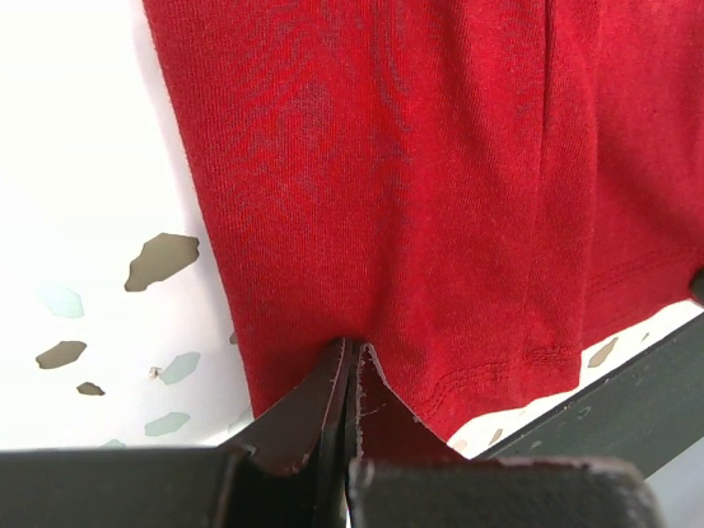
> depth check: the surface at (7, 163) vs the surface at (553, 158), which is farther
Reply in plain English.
Comparing the surface at (553, 158) and the surface at (7, 163), the more distant object is the surface at (553, 158).
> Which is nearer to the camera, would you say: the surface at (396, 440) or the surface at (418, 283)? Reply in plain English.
Of the surface at (396, 440) and the surface at (418, 283), the lower depth value goes to the surface at (396, 440).
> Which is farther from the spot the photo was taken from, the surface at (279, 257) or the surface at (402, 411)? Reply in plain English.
Seen from the camera, of the surface at (279, 257) and the surface at (402, 411) the further one is the surface at (279, 257).
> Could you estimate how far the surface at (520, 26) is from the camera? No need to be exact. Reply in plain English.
The camera sees the surface at (520, 26) at a depth of 12 cm.
